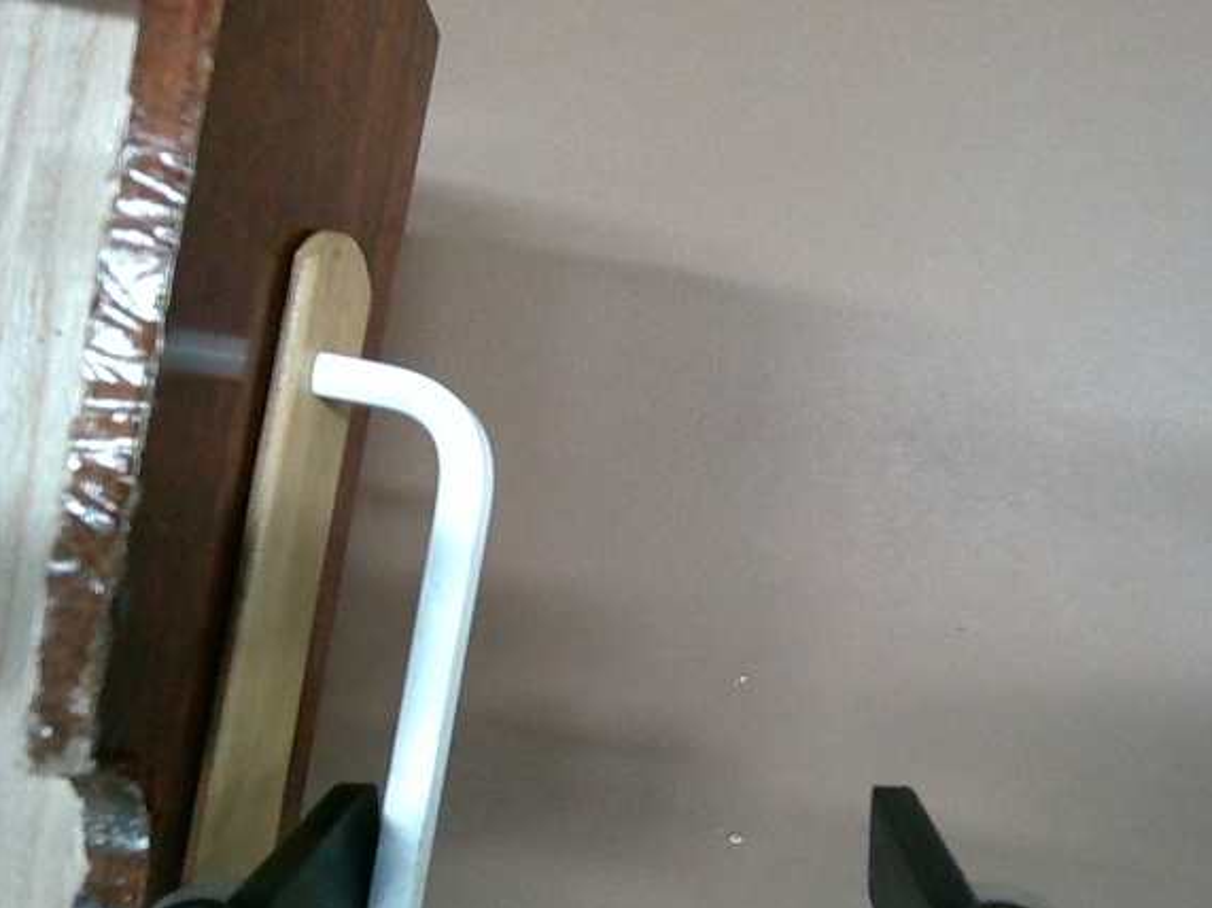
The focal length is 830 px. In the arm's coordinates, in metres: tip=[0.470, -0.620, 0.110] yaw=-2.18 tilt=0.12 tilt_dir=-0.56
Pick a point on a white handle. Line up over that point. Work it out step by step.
White handle: pixel (431, 699)
Where the gripper would land: (653, 708)
Gap right in the picture ≈ -0.030 m
Gap up in the picture ≈ 0.031 m
Picture right, in the arm's axes = (cos(yaw), sin(yaw)) = (cos(-2.18), sin(-2.18)) = (-0.572, -0.820)
Picture up, in the arm's axes = (-sin(yaw), cos(yaw)) = (0.820, -0.572)
Move = gap right × picture right + gap up × picture up = -0.030 × (-0.572, -0.820) + 0.031 × (0.820, -0.572) = (0.043, 0.007) m
Target = tip + move = (0.470, -0.620) + (0.043, 0.007) = (0.513, -0.613) m
Length of the move = √(0.043² + 0.007²) = 0.044 m
Lined up to begin with (within 0.02 m)? 0.044 ≥ 0.02, so no
